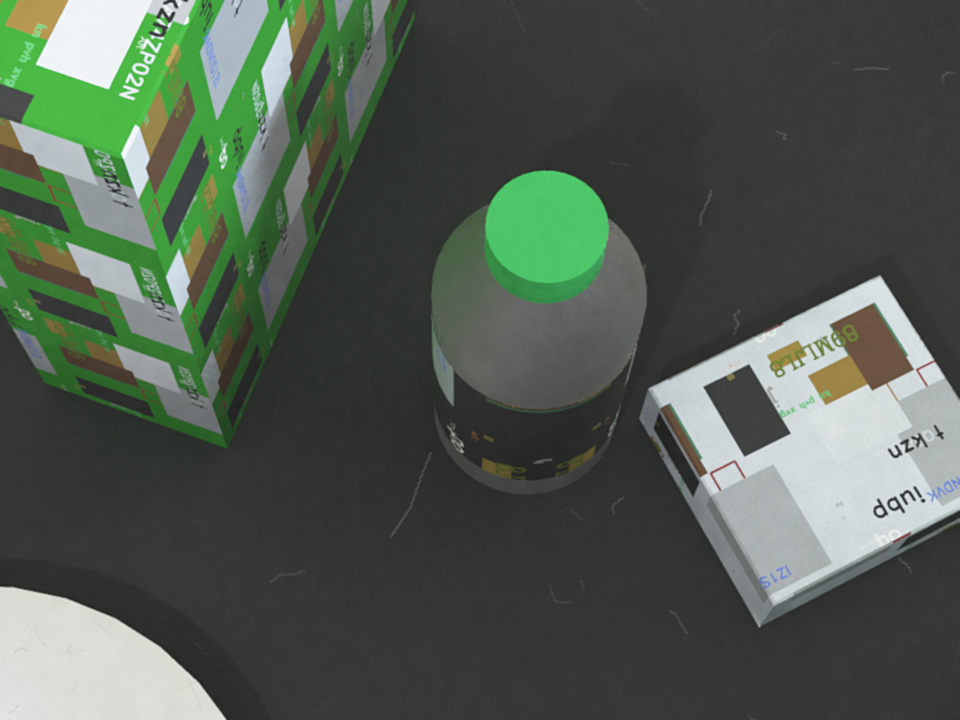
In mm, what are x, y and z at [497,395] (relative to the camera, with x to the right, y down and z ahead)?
(5, 9, 495)

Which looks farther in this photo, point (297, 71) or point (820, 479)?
point (820, 479)

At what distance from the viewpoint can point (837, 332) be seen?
562mm

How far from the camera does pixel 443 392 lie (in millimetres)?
532

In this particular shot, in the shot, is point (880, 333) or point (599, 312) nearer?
point (599, 312)

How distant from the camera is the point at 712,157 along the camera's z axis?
615 mm

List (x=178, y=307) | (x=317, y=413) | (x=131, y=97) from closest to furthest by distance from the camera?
(x=131, y=97)
(x=178, y=307)
(x=317, y=413)

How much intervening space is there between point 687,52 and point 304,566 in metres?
0.215

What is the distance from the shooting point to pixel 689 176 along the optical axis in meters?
0.612

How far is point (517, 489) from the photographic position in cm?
56.9

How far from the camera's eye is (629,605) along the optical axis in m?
0.562

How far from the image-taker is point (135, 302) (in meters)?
0.477

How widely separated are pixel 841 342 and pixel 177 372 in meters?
0.196

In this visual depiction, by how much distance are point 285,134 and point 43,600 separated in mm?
150

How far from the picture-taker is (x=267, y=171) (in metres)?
0.509

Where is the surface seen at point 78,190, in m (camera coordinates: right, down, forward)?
(-0.089, -0.038, 0.418)

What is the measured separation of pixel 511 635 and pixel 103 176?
21.6 cm
